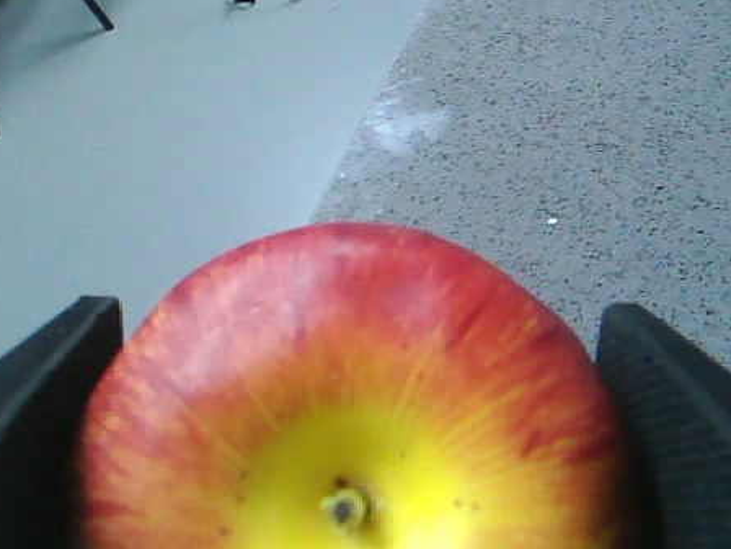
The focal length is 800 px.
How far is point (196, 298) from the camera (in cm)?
10.3
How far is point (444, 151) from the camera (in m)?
0.49
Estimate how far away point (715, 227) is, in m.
0.45
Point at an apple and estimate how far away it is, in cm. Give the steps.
Position in the image: (346, 399)
Edges: (90, 399), (611, 399)
Size in pixels = 611 - 90 = 521 px
True size ~ 6.3 cm
Distance = focal length * true size / size in pixels = 800 * 6.3 / 521 = 9.7 cm
